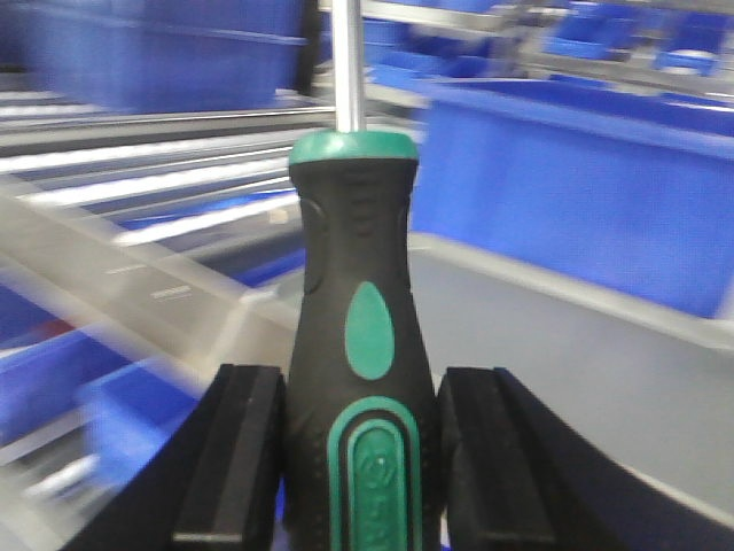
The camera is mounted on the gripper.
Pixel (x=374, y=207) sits 10.3 centimeters from the camera.
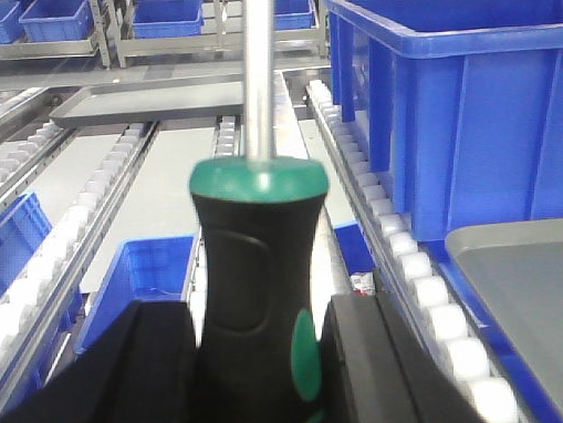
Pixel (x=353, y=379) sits 8.8 centimeters from the camera.
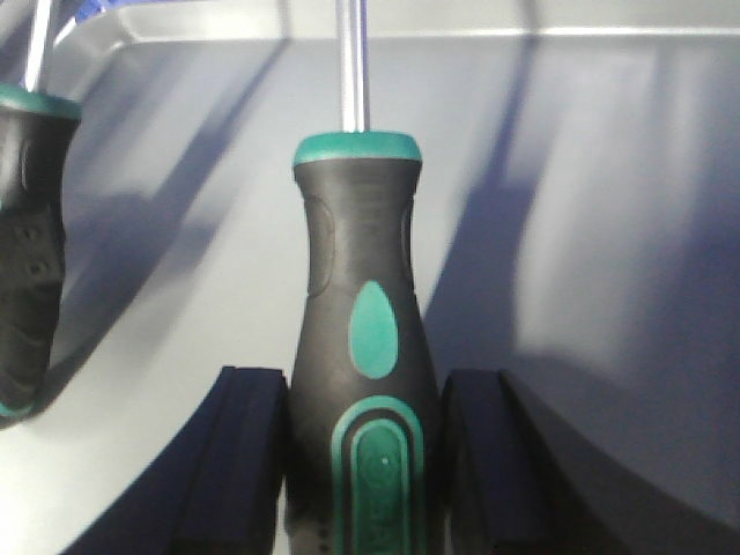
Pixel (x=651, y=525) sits 6.3 centimeters from the camera.
